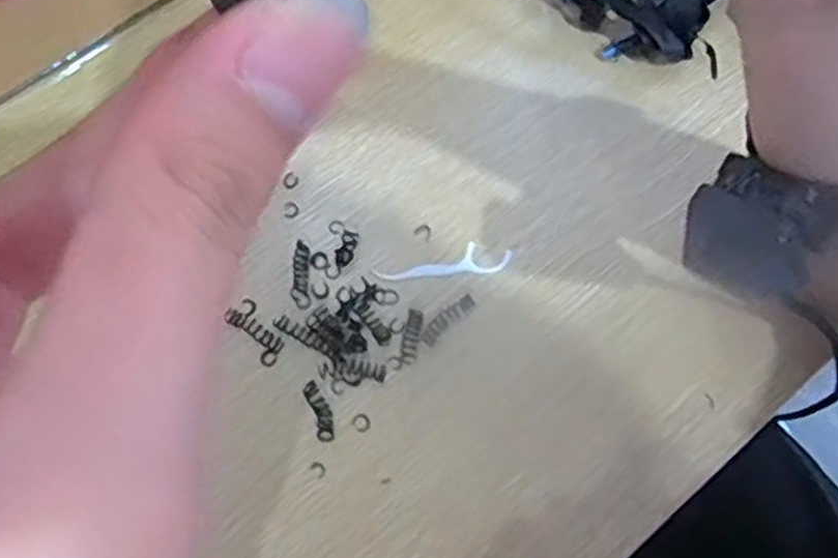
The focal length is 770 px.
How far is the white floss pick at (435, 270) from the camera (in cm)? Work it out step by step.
Endpoints: (374, 270), (511, 260)
Real span ≈ 7.0 cm
Apparent span = sqrt((511 - 374)^2 + (270 - 260)^2) = 137 px
Distance = focal length * real span / apparent span = 770 * 7.0 / 137 = 39.3 cm
